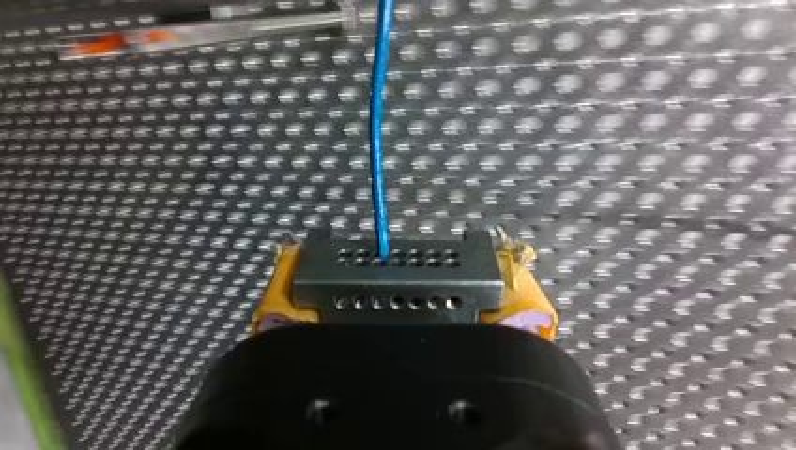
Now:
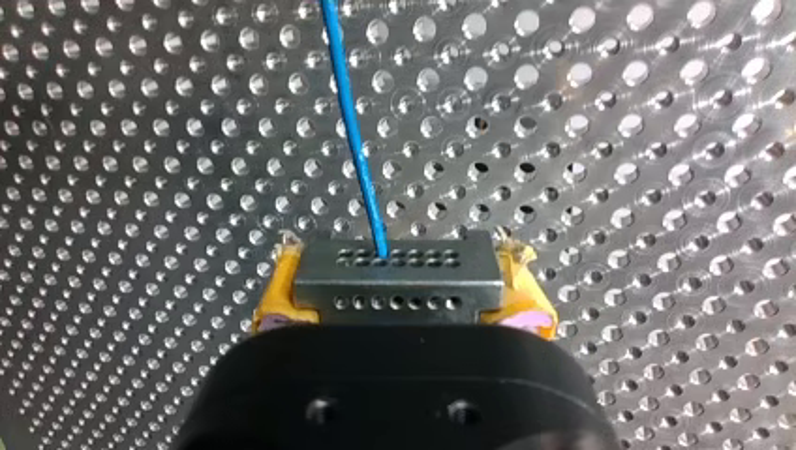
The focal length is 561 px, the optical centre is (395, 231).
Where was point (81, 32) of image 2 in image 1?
[161, 229]
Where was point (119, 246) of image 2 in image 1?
[174, 360]
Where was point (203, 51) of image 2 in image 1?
[238, 249]
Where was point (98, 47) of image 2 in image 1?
[171, 239]
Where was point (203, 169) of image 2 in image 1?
[235, 317]
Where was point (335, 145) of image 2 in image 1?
hidden
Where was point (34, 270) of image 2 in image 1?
[113, 370]
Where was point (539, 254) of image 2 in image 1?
hidden
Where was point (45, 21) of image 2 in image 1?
[137, 220]
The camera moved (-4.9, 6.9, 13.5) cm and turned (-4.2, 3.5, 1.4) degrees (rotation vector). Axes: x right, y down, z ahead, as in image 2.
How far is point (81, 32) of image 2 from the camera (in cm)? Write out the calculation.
Match in image 1: (161, 229)
Lens distortion: small
Corrected for the turn = (161, 229) rotated by (4.2, -3.5, -1.4) degrees = (118, 193)
Shift in y = 193 − 32 = 161 px
Pixels from centre = 193 − 231 = -38 px
Depth = (focal length × move down − pixels from centre × move ahead) ÷ shift = (561 × 6.9 − (-38) × 13.5) ÷ 161 = (3870.9 − (-513)) ÷ 161 = 4383.9 ÷ 161 = 27.2 cm
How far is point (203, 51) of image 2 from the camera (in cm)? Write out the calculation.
Match in image 1: (238, 249)
Lens distortion: small
Corrected for the turn = (238, 249) rotated by (4.2, -3.5, -1.4) degrees = (200, 212)
Shift in y = 212 − 51 = 161 px
Pixels from centre = 212 − 231 = -19 px
Depth = (focal length × move down − pixels from centre × move ahead) ÷ shift = (561 × 6.9 − (-19) × 13.5) ÷ 161 = (3870.9 − (-256.5)) ÷ 161 = 4127.4 ÷ 161 = 25.6 cm
